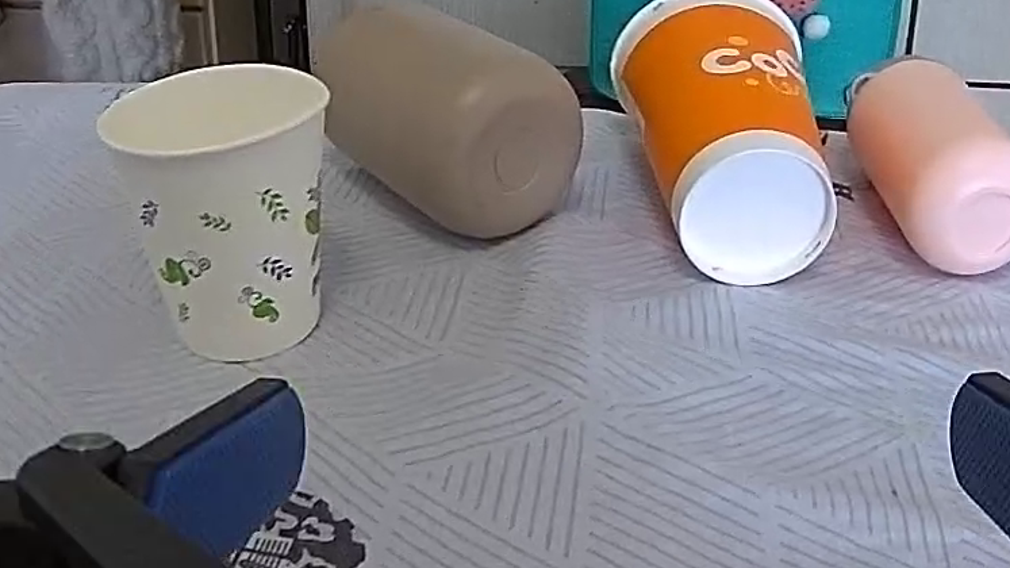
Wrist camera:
In image coordinates where x increases rightward, what sign, positive or negative, does the horizontal displacement from the pink cup located at (952, 176) to the orange cup located at (705, 66) have? negative
If each object's y is its pixel distance from the top edge of the image, which is farther from zero, the pink cup located at (952, 176) or the orange cup located at (705, 66)? the pink cup
Sweeping your eyes across this photo in one direction, from which side, right or left, should you start so that the orange cup located at (705, 66) is seen before the pink cup located at (952, 176)? left
